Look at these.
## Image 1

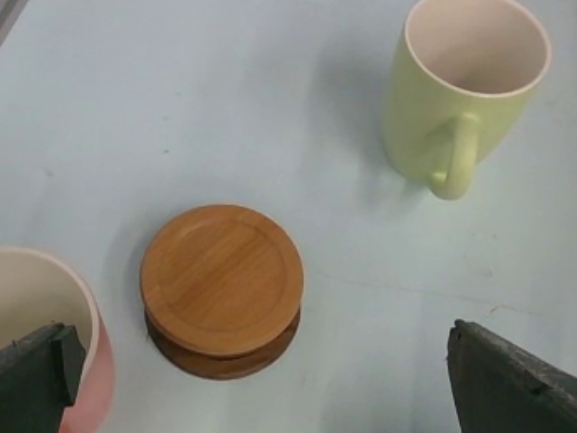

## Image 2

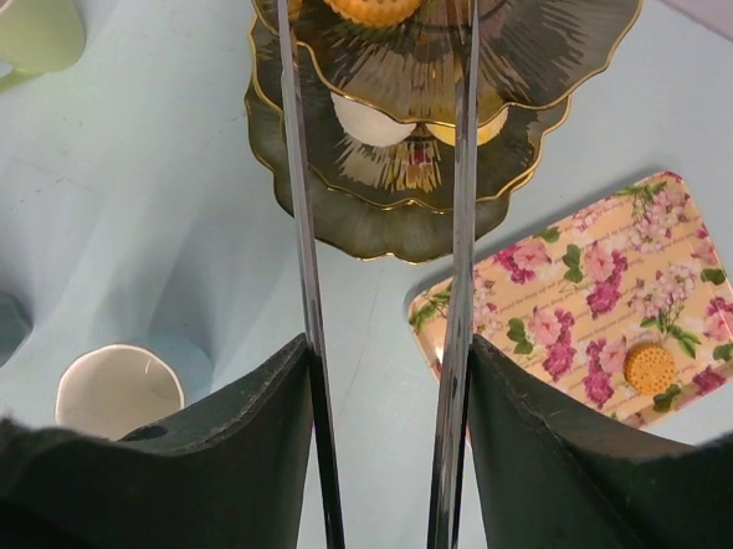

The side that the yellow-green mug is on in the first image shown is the right.
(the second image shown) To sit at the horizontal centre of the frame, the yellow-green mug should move right.
